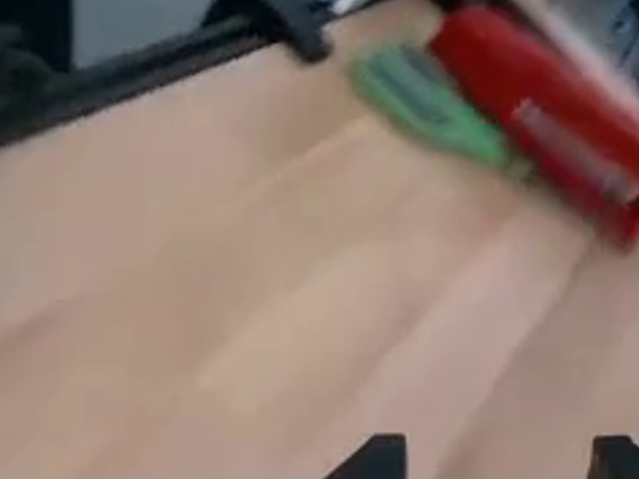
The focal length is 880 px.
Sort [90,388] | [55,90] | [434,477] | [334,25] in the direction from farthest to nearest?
1. [334,25]
2. [55,90]
3. [434,477]
4. [90,388]

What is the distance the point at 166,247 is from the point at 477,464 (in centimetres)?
14.9

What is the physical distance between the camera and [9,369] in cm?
26.8

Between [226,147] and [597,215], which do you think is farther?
[597,215]

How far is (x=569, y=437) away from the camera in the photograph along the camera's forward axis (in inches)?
15.35

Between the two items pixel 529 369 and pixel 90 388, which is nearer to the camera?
pixel 90 388

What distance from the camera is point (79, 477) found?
256 millimetres

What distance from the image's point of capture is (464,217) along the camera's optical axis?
46.0 cm

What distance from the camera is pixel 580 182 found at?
1.746ft

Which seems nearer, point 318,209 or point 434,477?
point 434,477

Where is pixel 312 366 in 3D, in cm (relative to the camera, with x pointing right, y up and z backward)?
(-0.2, -4.9, -33.3)

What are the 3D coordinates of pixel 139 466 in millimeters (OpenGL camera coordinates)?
(-54, -69, -268)

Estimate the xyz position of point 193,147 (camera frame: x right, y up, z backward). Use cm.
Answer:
(-5.1, 3.7, -38.0)

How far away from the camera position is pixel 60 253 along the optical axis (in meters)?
0.305

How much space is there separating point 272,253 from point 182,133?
0.210ft

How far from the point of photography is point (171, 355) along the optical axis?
11.88 inches

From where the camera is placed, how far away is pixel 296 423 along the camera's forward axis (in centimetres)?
31.1

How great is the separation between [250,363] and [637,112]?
325 millimetres

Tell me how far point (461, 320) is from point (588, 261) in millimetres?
140

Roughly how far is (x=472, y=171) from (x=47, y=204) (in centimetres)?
25.6

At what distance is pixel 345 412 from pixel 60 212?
123 millimetres

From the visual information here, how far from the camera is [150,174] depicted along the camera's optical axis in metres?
0.354

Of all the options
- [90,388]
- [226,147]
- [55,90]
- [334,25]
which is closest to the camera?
[90,388]
